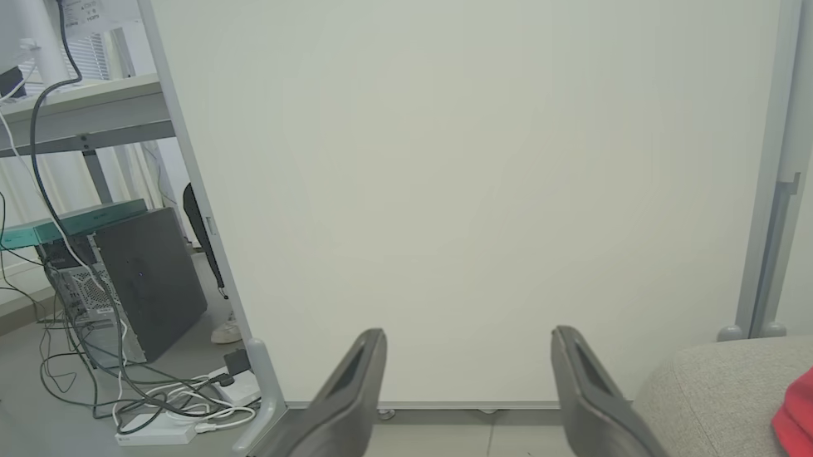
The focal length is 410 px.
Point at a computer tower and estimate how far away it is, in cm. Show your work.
Position in the image: (136, 251)
Opposite edges: (104, 226), (152, 361)
Span in the image = √((152 − 104)² + (361 − 226)²) = 143 px
Real span ≈ 44.5 cm
Depth = focal length × real span / span in the image = 410 × 44.5 / 143 = 127.6 cm
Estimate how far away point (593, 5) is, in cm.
56.3
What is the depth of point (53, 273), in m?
1.163
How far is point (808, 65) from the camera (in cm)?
56.1
